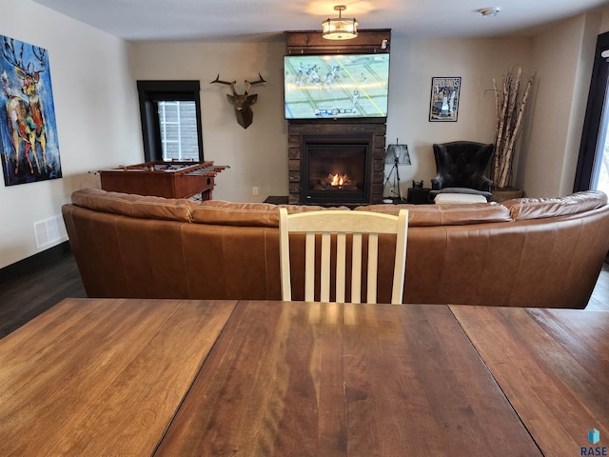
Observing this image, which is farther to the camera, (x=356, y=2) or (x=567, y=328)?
(x=356, y=2)

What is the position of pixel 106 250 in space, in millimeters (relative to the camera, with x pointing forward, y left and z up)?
(2357, 1138, -128)

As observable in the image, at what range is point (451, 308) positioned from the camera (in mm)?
1169

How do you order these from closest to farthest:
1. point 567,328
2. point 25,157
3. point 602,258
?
point 567,328 → point 602,258 → point 25,157

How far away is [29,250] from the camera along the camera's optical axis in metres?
3.69

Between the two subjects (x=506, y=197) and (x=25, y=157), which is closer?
(x=25, y=157)

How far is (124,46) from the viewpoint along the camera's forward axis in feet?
17.8

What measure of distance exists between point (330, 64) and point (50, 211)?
3.51 meters

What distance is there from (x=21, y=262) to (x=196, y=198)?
204 centimetres

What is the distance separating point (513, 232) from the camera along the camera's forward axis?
6.90 ft

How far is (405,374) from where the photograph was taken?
853mm

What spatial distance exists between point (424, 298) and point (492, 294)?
0.38 meters

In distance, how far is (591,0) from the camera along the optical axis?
12.4 ft

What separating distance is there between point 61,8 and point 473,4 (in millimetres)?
3893

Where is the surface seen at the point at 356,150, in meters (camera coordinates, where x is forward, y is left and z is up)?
(5.64, -0.71, 1.06)

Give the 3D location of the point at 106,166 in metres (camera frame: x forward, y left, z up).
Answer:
(4.92, 2.38, 0.75)

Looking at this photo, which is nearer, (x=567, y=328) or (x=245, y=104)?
(x=567, y=328)

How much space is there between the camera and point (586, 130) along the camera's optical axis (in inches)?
170

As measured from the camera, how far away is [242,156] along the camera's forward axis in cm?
596

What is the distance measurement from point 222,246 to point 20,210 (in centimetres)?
256

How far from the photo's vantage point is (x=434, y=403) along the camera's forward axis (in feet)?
2.50

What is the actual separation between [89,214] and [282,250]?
5.02 ft

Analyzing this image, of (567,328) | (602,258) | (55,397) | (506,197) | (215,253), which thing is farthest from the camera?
(506,197)
